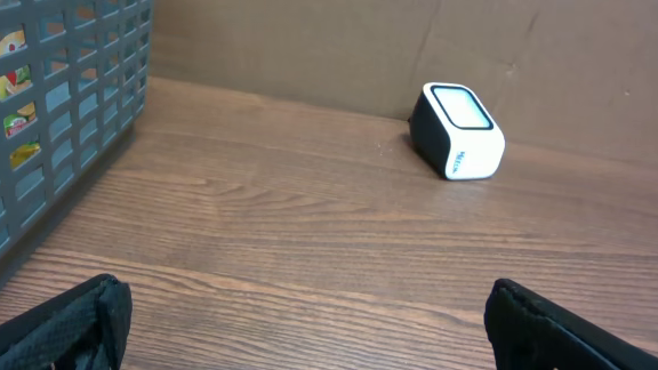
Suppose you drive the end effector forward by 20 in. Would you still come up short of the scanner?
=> No
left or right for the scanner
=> Right
